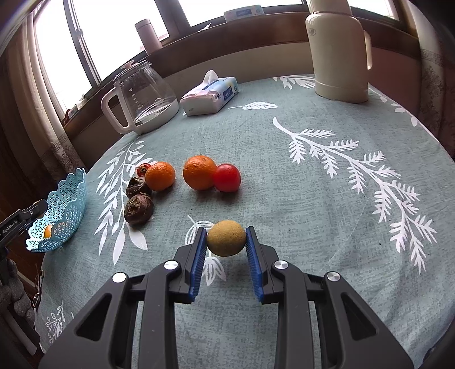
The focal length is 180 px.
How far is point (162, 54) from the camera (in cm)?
45.8
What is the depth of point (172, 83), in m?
0.539
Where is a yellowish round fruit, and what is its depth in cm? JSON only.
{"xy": [226, 238], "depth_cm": 11.0}
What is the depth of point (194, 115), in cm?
37.7
